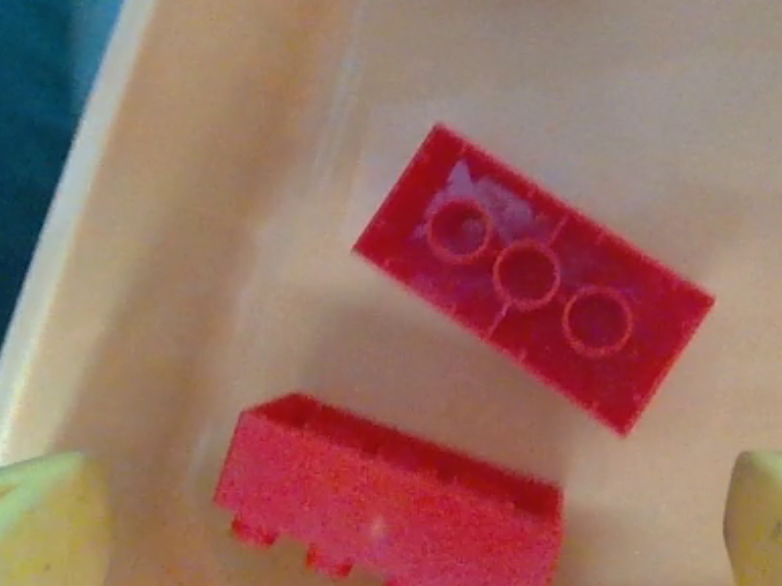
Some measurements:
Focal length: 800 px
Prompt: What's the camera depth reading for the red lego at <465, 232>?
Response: 0.160 metres

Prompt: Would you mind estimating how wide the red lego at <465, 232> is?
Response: 0.030 metres

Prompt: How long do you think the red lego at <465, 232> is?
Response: 0.063 metres

